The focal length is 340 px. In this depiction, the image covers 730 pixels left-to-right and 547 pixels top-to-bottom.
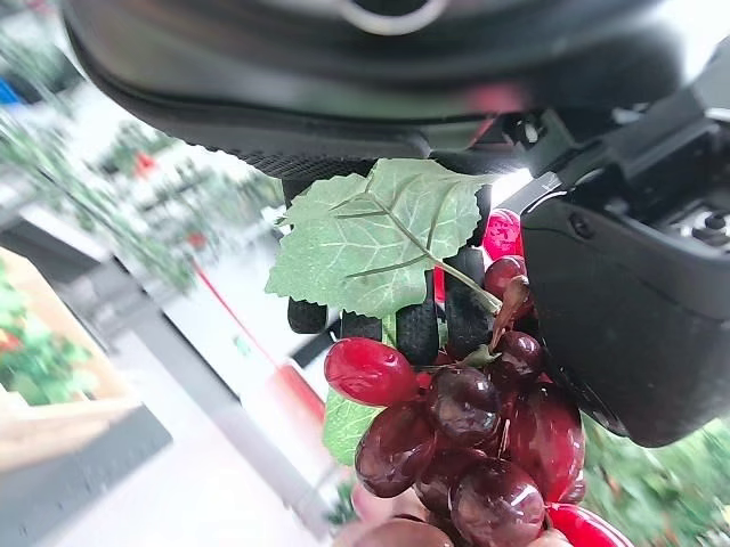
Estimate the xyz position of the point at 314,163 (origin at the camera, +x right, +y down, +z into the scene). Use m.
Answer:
(-0.017, -0.030, 0.087)

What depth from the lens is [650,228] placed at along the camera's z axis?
5.4cm

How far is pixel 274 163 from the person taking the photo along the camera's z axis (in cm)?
7.7

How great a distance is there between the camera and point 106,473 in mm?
600

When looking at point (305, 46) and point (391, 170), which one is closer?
point (305, 46)

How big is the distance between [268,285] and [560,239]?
8.8 cm

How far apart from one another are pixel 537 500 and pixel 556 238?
0.059 meters

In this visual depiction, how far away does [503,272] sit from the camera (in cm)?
11.3

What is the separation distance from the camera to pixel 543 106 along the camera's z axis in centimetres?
5.0

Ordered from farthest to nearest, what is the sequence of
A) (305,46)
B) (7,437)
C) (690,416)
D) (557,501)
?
(7,437) → (557,501) → (690,416) → (305,46)

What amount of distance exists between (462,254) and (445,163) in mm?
45

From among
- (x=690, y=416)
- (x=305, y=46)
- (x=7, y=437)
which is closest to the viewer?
(x=305, y=46)

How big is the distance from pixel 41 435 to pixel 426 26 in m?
0.636

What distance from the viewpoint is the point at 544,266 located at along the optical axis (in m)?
0.072

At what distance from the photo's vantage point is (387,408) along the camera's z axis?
0.311ft

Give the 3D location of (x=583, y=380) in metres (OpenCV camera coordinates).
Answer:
(0.046, 0.022, 0.081)

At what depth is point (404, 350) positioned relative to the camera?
0.112m

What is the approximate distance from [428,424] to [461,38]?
8.1 centimetres

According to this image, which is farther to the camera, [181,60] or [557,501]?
[557,501]

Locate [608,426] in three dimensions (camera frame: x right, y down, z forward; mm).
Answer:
(56, 35, 87)

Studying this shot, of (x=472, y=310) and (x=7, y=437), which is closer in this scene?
(x=472, y=310)

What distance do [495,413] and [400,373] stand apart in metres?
0.026

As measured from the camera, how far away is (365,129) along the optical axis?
55 mm
